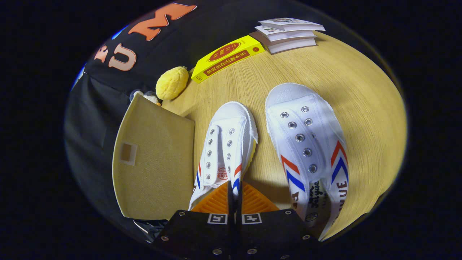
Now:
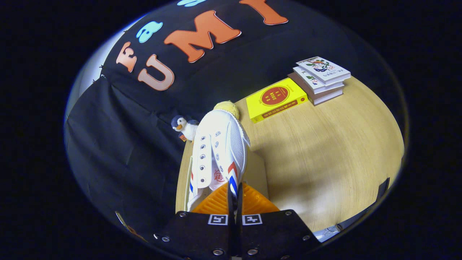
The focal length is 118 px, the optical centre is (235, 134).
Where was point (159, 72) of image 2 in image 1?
[124, 55]
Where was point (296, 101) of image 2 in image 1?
[246, 51]
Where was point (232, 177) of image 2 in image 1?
moved
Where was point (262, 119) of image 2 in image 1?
[206, 77]
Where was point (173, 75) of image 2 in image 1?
[135, 55]
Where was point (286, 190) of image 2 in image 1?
hidden
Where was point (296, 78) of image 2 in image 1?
[255, 34]
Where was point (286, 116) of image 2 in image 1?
[232, 70]
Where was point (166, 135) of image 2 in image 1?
hidden
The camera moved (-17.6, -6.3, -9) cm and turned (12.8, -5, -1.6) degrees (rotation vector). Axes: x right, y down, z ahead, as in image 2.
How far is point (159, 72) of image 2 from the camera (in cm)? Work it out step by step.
In image 1: (124, 55)
Lens distortion: too large to triangulate
Depth ~ 56.2 cm
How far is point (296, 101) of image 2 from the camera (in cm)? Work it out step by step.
In image 1: (246, 51)
Lens distortion: too large to triangulate
Depth ~ 41.0 cm
